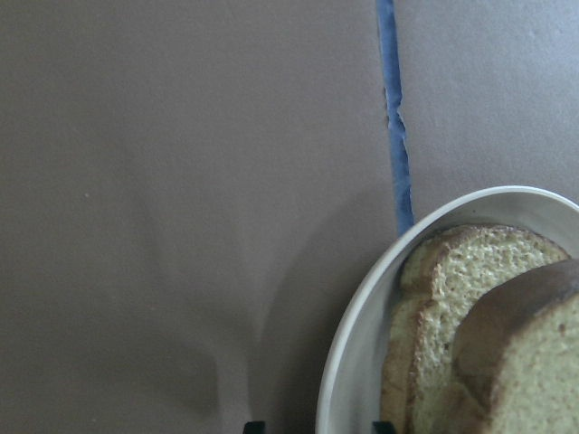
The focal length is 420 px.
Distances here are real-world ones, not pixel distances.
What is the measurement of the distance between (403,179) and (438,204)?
0.076ft

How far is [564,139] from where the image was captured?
0.24 m

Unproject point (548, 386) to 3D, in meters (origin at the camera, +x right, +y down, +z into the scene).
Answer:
(0.085, 0.055, 0.137)

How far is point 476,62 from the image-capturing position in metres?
0.21

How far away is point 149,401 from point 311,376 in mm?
65

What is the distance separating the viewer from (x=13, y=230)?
137mm

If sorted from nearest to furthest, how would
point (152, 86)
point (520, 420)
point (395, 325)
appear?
1. point (520, 420)
2. point (152, 86)
3. point (395, 325)

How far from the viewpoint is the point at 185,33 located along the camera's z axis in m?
0.16

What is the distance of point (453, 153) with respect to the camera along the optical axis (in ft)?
0.68

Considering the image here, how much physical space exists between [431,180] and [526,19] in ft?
0.37

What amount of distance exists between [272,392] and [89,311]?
3.08 inches

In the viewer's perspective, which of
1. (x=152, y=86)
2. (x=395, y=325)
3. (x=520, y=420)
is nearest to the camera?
(x=520, y=420)

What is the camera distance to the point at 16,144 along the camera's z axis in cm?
13.8

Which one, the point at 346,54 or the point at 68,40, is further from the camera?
the point at 346,54

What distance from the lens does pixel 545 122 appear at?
234mm

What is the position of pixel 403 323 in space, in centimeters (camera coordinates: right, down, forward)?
(4.7, 4.3, 17.4)

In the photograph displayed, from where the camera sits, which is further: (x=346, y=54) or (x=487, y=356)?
(x=346, y=54)

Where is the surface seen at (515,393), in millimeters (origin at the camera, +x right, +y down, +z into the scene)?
(71, 55, 132)

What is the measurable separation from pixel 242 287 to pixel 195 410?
49 mm

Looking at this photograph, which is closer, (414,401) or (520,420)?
(520,420)

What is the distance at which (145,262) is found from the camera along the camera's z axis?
0.503ft

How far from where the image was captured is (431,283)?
0.559 ft

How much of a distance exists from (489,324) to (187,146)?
0.12m
